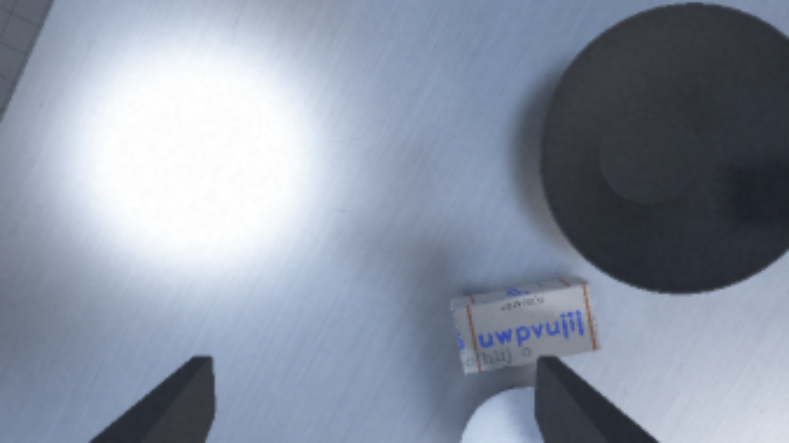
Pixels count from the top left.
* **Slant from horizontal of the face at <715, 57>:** 49°
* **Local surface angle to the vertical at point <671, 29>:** 35°
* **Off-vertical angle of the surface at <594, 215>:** 43°
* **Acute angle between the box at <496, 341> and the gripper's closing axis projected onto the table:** 11°
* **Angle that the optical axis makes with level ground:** 86°
